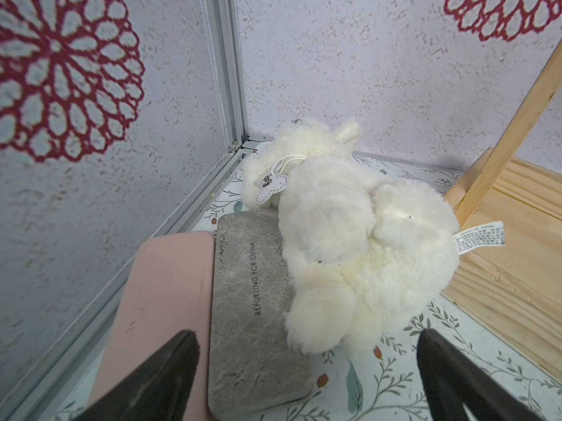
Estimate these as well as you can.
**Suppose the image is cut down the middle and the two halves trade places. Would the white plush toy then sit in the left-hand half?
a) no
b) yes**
b)

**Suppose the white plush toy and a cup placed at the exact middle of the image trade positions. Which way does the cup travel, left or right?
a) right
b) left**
a)

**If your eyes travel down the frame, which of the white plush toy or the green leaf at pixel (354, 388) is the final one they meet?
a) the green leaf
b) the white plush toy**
a)

